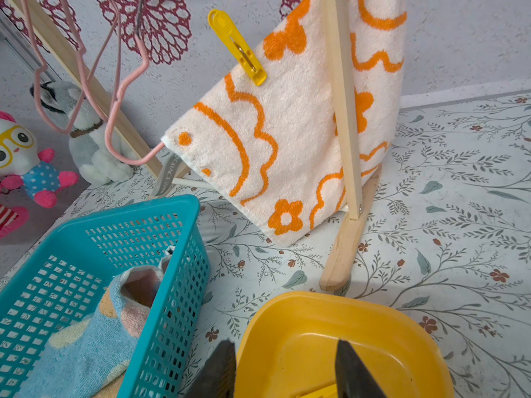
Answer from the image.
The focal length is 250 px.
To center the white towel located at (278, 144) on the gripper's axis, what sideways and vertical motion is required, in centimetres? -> left: 0.8, up: 3.6
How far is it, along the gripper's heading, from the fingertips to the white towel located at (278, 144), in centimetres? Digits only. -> 19.5
